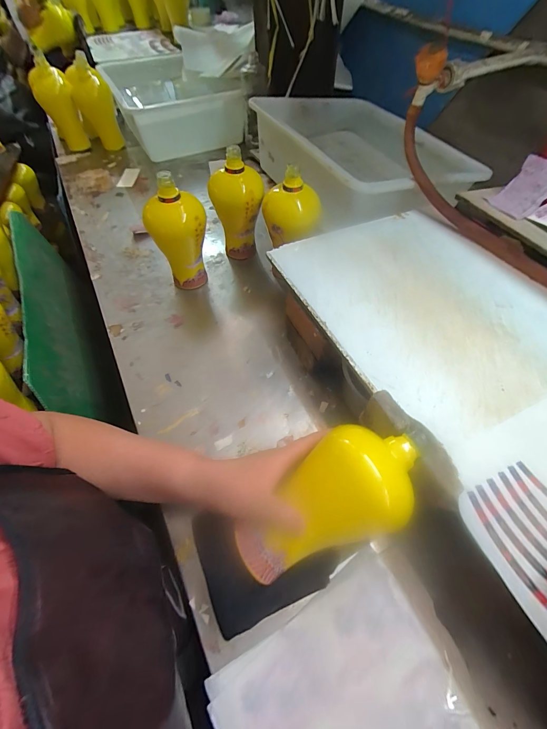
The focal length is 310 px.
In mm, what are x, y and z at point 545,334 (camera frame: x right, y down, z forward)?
(381, -42, 438)

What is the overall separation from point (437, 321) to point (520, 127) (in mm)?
572

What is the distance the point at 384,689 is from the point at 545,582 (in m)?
0.196

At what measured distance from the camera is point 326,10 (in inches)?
29.79

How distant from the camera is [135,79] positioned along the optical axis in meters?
0.872

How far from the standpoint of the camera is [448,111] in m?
0.730

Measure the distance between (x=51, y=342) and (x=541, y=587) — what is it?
0.783m

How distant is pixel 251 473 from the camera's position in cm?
31.8

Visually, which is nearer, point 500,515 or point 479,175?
point 500,515

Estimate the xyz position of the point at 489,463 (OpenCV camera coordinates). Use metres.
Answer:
(0.229, 0.105, 0.331)

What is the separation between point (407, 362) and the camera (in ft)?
1.339

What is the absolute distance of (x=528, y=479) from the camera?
0.323m

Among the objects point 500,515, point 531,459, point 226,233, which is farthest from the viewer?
point 226,233

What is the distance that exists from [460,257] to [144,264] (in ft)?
2.060

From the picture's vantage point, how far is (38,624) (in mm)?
194

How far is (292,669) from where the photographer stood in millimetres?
328

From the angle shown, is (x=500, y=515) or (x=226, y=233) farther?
(x=226, y=233)

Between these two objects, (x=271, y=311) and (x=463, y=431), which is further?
(x=271, y=311)

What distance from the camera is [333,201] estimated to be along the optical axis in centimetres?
65.4

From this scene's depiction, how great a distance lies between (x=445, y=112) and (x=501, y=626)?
97.8cm

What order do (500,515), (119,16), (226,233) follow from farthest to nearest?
(119,16) → (226,233) → (500,515)

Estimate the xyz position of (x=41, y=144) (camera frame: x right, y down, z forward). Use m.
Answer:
(-0.846, -0.804, 1.141)

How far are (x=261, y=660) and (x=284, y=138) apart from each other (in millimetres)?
908
